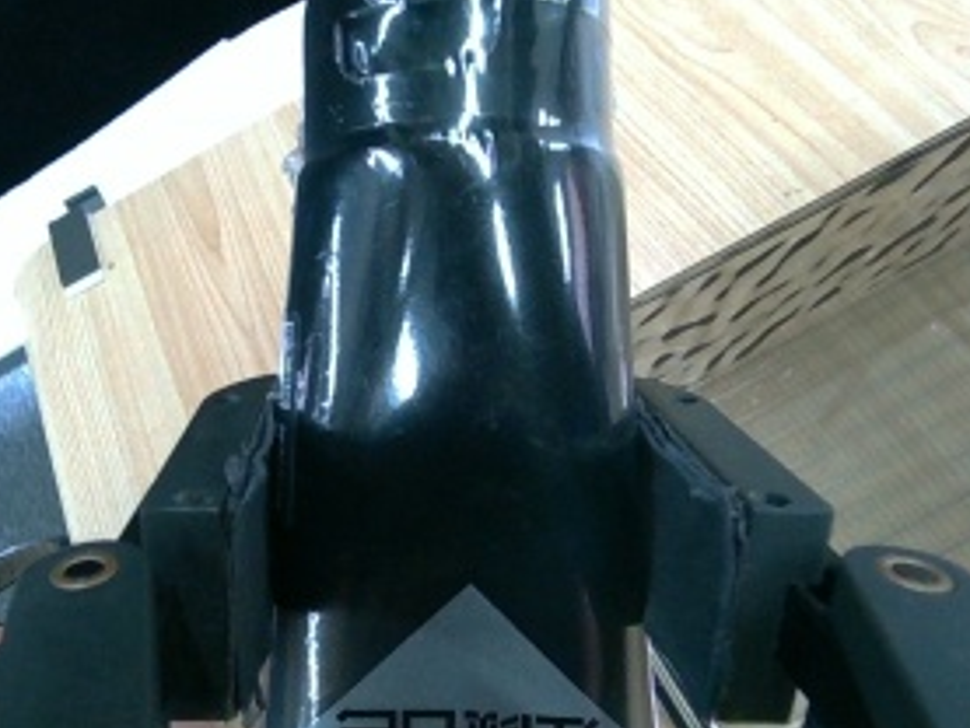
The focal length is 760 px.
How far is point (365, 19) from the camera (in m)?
0.086
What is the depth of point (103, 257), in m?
0.370
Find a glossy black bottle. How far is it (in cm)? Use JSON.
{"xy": [453, 470], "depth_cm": 8.0}
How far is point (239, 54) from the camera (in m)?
1.224
